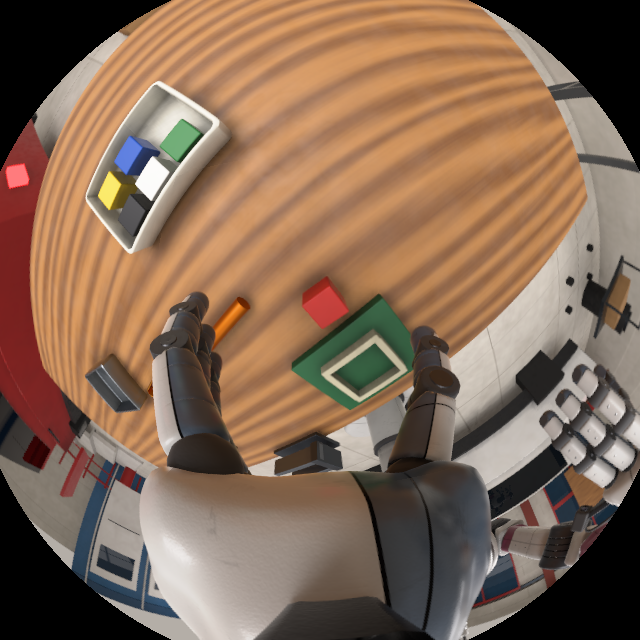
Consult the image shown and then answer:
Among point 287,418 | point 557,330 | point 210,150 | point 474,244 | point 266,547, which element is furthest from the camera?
point 557,330

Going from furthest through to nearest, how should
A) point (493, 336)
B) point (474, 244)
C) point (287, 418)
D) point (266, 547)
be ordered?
point (493, 336)
point (287, 418)
point (474, 244)
point (266, 547)

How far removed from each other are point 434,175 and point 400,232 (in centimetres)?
9.1

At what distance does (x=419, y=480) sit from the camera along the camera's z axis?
31 millimetres

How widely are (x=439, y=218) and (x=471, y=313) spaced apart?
16.7 centimetres

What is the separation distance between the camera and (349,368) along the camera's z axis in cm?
29.7

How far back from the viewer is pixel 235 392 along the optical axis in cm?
33.8

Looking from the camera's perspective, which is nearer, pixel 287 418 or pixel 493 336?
pixel 287 418

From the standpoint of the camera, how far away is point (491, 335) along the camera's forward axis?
140.7 cm

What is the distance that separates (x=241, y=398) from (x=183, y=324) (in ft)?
1.02

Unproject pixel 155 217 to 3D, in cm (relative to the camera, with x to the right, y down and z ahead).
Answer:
(-18.2, -11.3, 16.6)

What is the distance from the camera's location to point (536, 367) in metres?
1.55

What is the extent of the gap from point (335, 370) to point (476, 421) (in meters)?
3.14

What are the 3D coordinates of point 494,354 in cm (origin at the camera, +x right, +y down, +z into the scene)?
(165.8, 32.8, 152.4)

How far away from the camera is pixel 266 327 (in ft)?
0.91

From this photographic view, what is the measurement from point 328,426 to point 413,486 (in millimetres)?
413

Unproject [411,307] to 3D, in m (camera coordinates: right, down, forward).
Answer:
(0.127, -0.017, 0.276)

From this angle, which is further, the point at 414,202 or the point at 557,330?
the point at 557,330

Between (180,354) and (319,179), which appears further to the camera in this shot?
(319,179)

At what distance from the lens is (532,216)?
20.2 centimetres

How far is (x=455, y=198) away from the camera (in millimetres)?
203

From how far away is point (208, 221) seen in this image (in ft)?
0.68

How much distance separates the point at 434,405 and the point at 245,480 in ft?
0.24
